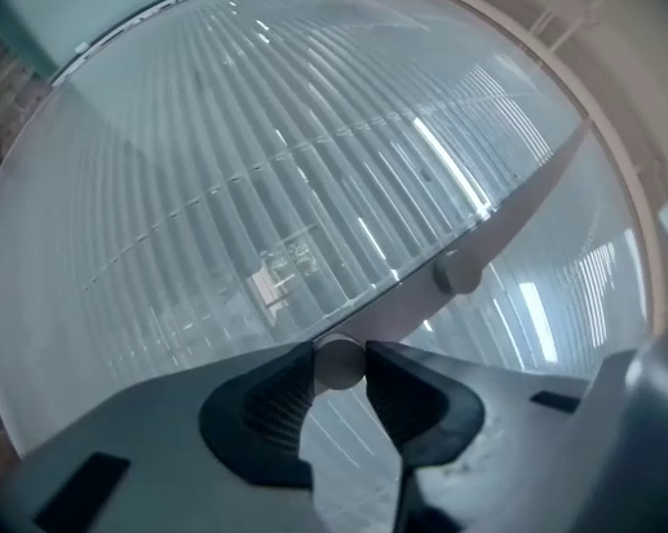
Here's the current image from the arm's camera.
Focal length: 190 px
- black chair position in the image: No black chair visible
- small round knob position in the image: (340,362)
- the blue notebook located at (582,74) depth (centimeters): Not in view
